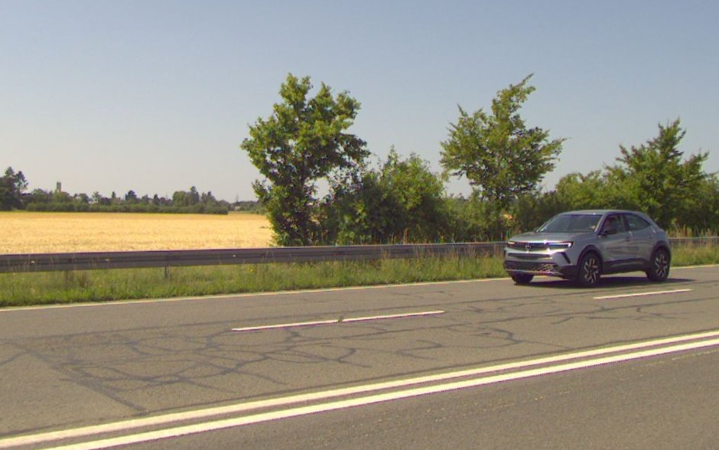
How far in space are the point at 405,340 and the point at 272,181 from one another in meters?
13.8

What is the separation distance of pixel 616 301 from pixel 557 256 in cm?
447

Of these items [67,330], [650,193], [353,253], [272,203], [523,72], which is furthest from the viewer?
[650,193]

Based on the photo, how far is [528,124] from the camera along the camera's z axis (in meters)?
29.4

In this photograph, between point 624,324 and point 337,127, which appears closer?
point 624,324

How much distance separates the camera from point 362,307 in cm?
1091

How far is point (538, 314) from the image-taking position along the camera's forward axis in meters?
10.3

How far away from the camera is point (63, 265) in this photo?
502 inches

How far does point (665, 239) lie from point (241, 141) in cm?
1148

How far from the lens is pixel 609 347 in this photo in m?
7.84

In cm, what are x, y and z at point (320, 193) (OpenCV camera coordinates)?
(-120, -93, 2288)

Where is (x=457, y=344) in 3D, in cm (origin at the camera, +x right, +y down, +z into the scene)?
(97, 115, 790)

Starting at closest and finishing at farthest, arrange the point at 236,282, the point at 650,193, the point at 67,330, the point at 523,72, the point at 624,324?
the point at 67,330 < the point at 624,324 < the point at 236,282 < the point at 523,72 < the point at 650,193

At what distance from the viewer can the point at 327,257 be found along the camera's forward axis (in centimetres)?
1652

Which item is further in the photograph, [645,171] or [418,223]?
[645,171]

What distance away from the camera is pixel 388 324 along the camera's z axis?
9345 mm

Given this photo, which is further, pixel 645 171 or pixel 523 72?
pixel 645 171

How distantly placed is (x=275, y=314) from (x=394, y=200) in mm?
12283

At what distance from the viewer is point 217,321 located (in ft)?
30.2

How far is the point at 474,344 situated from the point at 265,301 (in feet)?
14.9

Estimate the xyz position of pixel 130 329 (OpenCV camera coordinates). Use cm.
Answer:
(-270, 118, 864)

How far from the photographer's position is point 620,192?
109 ft

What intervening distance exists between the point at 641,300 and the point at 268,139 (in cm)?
1227
